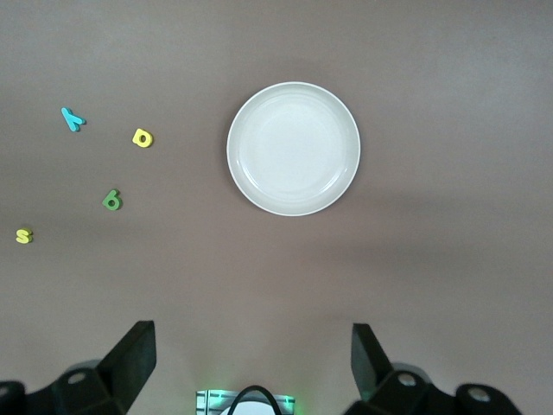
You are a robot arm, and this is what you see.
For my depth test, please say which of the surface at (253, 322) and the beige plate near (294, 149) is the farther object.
It would be the surface at (253, 322).
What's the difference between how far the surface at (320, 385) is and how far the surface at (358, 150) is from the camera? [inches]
It's 6.3in deeper.
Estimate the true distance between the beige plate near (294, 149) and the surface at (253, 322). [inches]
It's about 12.8in.
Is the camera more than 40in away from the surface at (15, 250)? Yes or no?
No
